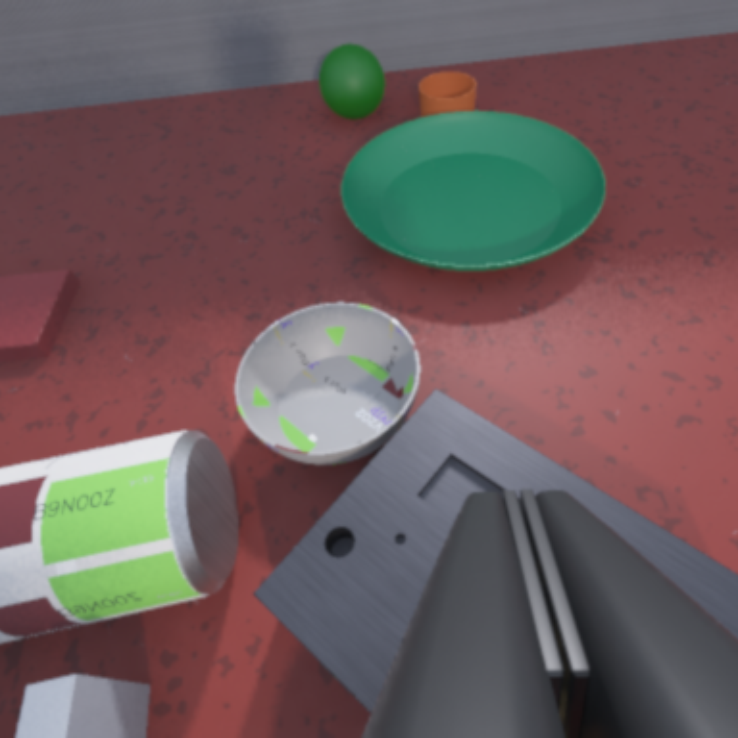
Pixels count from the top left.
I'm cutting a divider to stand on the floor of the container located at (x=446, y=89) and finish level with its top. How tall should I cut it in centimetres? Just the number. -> 2.1
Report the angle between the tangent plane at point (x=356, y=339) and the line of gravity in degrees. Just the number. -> 30
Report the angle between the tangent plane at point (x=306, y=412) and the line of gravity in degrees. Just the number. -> 90
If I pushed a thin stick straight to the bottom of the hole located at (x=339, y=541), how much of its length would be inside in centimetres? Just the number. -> 1.4
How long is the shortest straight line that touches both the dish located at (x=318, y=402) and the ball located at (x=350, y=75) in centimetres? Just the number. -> 23.6
